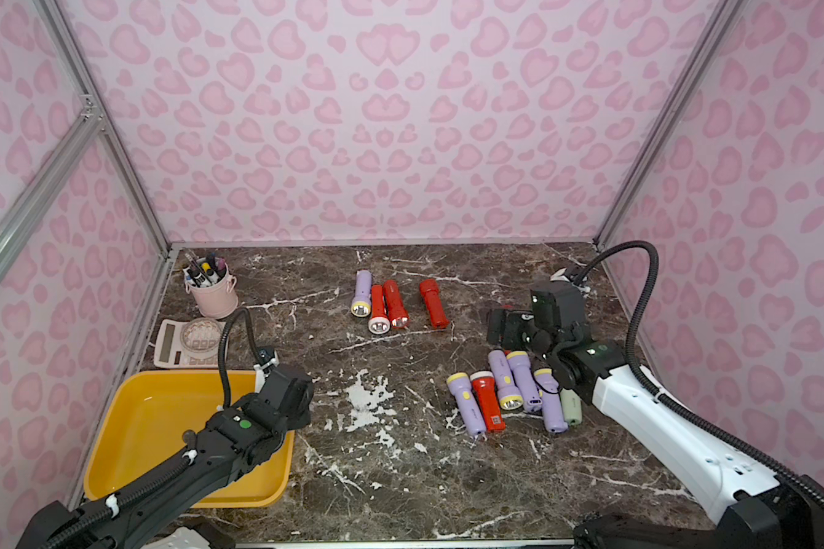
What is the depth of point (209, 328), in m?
1.040
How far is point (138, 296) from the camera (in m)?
1.165
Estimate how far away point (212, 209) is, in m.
1.187
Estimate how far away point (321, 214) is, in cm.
120.1
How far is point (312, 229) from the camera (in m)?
1.238
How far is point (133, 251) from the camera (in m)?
1.139
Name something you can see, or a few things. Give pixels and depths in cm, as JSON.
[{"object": "red flashlight", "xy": [428, 288], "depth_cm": 109.9}, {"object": "pink pen cup", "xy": [217, 300], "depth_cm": 105.6}, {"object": "red flashlight front", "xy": [486, 393], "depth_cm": 92.9}, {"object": "purple flashlight", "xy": [459, 384], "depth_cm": 93.2}]
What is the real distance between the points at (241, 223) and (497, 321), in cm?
74.2
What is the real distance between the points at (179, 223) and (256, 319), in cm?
36.3
